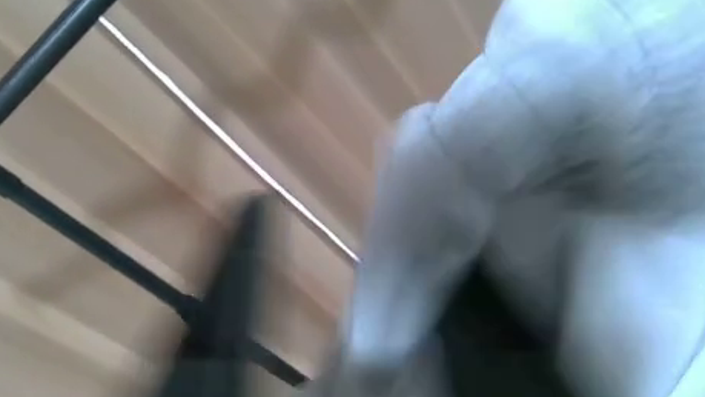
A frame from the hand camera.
1. Checking: how far is the spot at pixel 158,36 from my camera right now, in millimeters?
Approx. 650 mm
2. I need to know if the spot at pixel 36,233 is closer than 2000 mm to the camera. Yes or no?
Yes
3. Report the depth value at the spot at pixel 258,20. (Unit: millimeters)
Approx. 697 mm
4. is the spot at pixel 347,233 nearer to camera compared to the spot at pixel 166,108
Yes or no?
No
5. Kindly provide the distance between the spot at pixel 191,205 and the spot at pixel 347,233. (Unit: millimeters)
Approx. 281 mm
6. What distance separates the spot at pixel 111,130 from the camera, in millimeters?
Approx. 699 mm
7. Tell me how far it is between the spot at pixel 111,130 and the spot at pixel 36,233. (Unit: millimeters)
Approx. 197 mm
